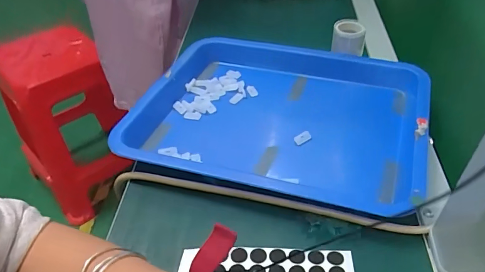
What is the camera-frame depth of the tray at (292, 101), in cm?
45.4
